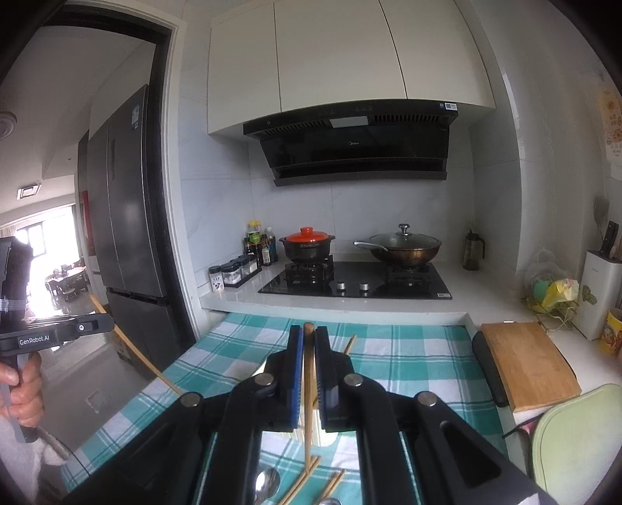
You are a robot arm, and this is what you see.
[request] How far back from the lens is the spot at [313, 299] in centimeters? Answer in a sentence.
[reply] From where the picture was taken, the spot at [313, 299] is about 86.5 cm away.
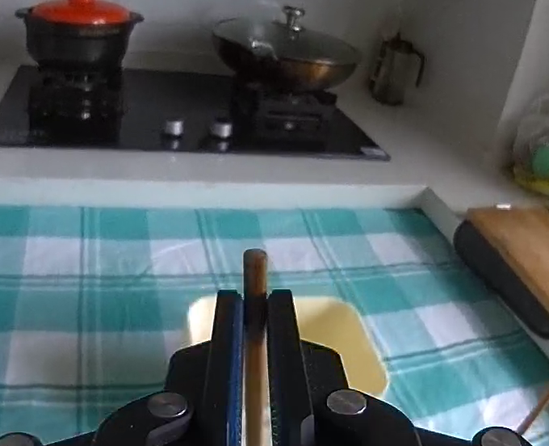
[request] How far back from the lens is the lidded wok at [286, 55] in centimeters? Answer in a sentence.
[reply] From where the picture was taken, the lidded wok at [286, 55] is about 87.1 cm away.
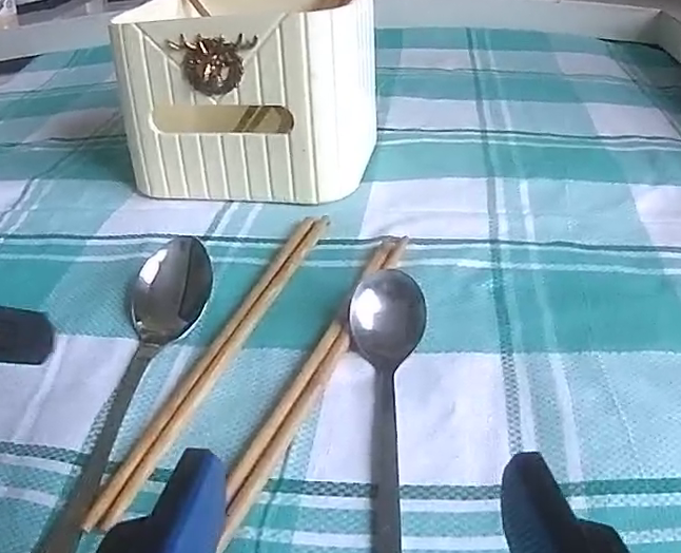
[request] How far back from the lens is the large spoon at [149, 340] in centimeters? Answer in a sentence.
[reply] From where the picture was taken, the large spoon at [149, 340] is about 30.6 cm away.
